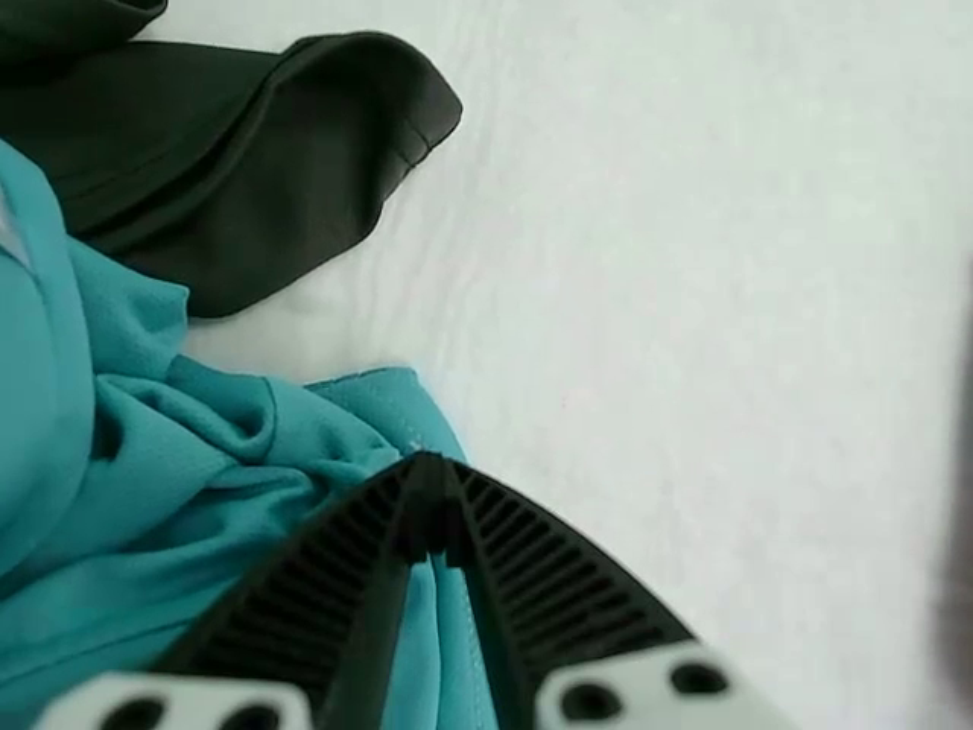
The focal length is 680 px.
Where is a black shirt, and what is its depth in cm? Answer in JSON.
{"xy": [228, 137], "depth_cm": 15.2}
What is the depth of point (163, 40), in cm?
18.1
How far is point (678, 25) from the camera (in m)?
0.19
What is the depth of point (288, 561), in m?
0.10
